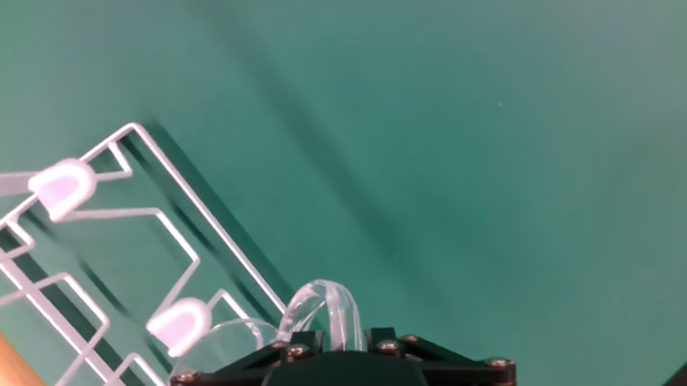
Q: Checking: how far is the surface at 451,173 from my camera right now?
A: That's 0.397m.
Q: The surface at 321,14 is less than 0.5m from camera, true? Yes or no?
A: yes
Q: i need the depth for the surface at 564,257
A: Estimated at 0.410m.
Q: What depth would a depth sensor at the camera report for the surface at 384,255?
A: The depth is 0.396m.
